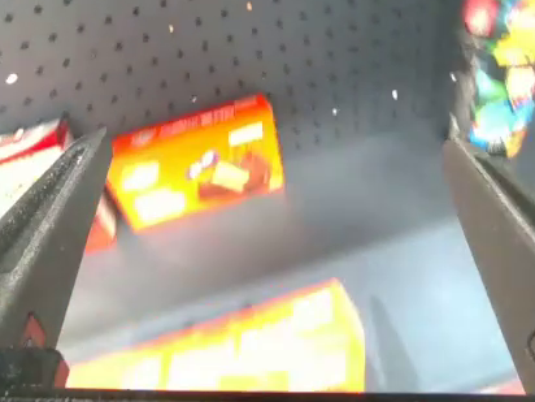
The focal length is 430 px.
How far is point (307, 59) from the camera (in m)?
0.42
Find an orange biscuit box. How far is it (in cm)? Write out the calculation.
Position in the image: (196, 161)
Edges: (181, 118), (207, 208)
Span in pixels = √((207 − 181)² + (208 − 118)²) = 94 px
Real span ≈ 10.0 cm
Depth = focal length × real span ÷ span in pixels = 430 × 10.0 ÷ 94 = 45.7 cm
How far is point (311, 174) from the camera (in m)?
0.48
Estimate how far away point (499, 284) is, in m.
0.09
